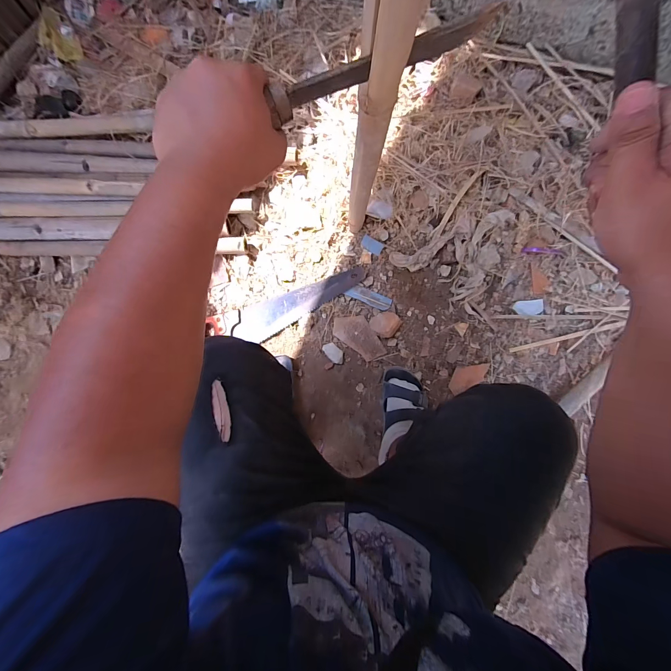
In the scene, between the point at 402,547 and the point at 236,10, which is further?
the point at 236,10

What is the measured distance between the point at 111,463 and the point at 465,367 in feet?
2.673

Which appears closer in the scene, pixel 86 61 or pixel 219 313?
pixel 219 313

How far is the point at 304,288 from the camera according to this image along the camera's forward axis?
0.871 metres

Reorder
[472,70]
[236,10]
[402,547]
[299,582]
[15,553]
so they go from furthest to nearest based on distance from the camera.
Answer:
[236,10], [472,70], [402,547], [299,582], [15,553]

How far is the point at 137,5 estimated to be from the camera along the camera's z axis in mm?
1060

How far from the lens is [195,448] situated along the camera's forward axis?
38.5 centimetres

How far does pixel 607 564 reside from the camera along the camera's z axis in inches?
10.72

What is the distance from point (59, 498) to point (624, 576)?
0.419 meters

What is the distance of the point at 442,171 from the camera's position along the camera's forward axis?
0.892 meters

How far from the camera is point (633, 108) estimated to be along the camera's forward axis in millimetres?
191

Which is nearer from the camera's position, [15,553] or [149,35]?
[15,553]

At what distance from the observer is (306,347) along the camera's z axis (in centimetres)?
86.1

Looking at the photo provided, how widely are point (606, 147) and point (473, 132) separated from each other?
862 mm

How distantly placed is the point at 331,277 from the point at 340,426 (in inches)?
15.69

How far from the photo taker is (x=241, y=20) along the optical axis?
102.0cm

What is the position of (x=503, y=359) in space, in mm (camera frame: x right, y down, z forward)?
(456, 66, 853)

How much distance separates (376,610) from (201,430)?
26.0 centimetres

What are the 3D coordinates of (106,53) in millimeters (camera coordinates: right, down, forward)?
(-738, -910, 1016)

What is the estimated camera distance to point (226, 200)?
0.783 feet

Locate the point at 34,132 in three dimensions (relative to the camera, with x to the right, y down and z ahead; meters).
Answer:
(-0.843, -0.570, 0.883)

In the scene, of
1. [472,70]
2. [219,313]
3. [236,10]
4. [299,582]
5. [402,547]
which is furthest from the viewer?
[236,10]

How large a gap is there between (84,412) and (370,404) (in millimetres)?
710
